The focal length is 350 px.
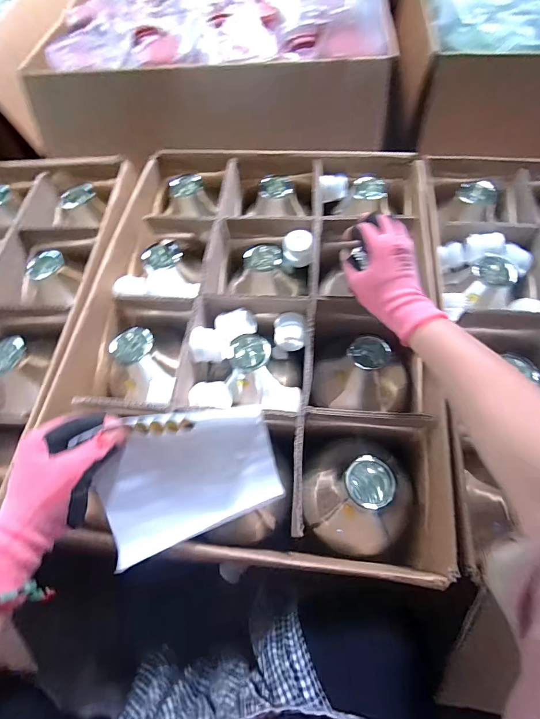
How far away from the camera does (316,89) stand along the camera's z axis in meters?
0.628

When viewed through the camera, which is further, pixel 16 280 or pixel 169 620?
pixel 169 620

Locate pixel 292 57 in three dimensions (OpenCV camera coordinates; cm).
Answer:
(3.9, -52.2, 60.3)

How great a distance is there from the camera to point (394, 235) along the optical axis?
376 mm

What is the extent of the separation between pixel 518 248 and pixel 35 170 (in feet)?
2.627

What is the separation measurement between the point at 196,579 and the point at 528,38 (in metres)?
1.073

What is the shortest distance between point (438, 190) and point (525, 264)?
0.166 metres

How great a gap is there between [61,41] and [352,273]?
0.736 metres

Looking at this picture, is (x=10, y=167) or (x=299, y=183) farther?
(x=10, y=167)

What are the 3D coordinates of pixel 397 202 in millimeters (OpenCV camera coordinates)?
(216, -266, 591)

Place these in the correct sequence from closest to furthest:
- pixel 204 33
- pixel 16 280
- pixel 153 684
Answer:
pixel 153 684, pixel 16 280, pixel 204 33

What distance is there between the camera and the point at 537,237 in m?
0.477

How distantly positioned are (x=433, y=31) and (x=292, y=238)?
0.451 meters

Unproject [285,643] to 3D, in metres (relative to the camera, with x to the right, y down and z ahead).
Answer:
(0.016, 0.308, 0.377)

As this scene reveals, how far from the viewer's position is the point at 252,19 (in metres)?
0.610

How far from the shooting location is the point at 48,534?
264 millimetres

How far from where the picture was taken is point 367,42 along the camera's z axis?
0.564 m

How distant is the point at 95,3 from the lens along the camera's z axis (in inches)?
26.69

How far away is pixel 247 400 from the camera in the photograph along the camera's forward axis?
0.459 metres

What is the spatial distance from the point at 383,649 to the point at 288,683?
0.103 metres

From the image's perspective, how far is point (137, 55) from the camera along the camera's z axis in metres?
0.616

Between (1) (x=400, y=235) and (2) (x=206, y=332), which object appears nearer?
(1) (x=400, y=235)

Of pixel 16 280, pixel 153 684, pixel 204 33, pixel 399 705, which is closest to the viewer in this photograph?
pixel 399 705
